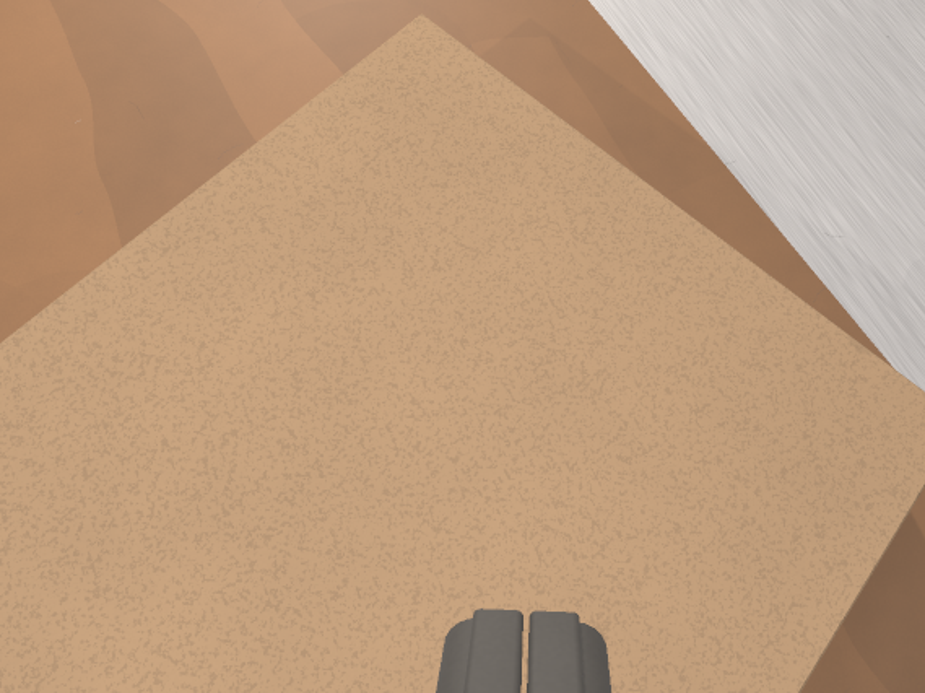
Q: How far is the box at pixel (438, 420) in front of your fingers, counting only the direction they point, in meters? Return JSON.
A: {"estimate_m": 0.137}
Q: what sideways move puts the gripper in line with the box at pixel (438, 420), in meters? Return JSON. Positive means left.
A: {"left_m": 0.029}
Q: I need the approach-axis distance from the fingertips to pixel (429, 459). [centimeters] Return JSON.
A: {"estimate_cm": 12.9}
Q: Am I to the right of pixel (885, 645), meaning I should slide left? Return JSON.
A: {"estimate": false}
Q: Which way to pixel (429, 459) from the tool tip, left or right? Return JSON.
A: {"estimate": "left"}
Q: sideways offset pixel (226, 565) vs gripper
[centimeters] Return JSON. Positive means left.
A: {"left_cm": 8.3}
